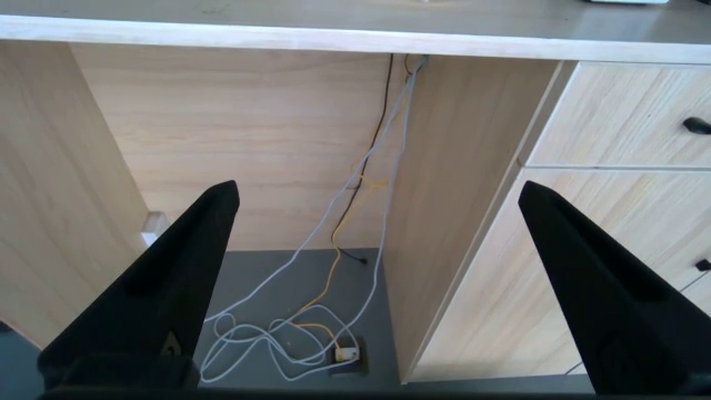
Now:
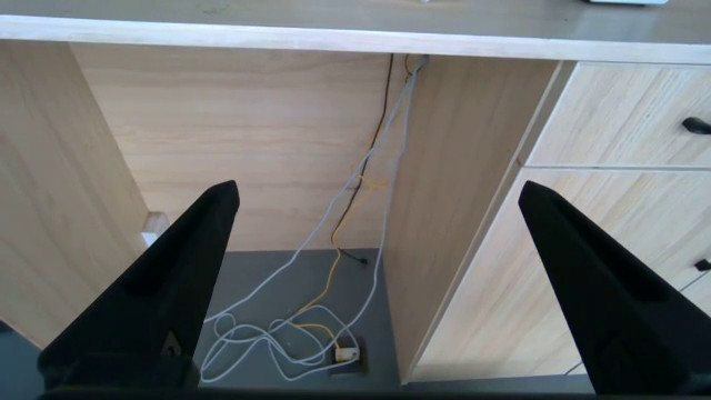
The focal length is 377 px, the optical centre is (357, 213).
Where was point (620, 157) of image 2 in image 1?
[621, 157]
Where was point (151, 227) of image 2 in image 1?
[151, 227]
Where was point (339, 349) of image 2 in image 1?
[339, 349]
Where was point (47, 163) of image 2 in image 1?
[46, 163]
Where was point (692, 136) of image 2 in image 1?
[693, 136]
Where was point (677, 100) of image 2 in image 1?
[677, 100]
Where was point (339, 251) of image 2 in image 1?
[339, 251]
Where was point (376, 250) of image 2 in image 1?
[375, 250]
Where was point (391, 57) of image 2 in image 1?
[391, 57]
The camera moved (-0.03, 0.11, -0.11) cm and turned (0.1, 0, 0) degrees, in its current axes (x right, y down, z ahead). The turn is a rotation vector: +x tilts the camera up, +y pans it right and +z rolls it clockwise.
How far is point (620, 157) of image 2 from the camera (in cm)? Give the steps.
Match in image 1: (621, 157)
Lens distortion: small
Corrected for the turn = (621, 157) rotated by (-0.1, 0, 0) degrees = (621, 158)
Parallax in x = 621 - 620 = 1 px, too small to triangulate
Depth ≈ 42.6 cm
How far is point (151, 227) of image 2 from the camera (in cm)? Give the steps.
Match in image 1: (151, 227)
Lens distortion: small
Corrected for the turn = (151, 227) rotated by (-0.1, 0, 0) degrees = (151, 228)
Parallax in y = 228 - 227 = 1 px, too small to triangulate
Depth ≈ 104.6 cm
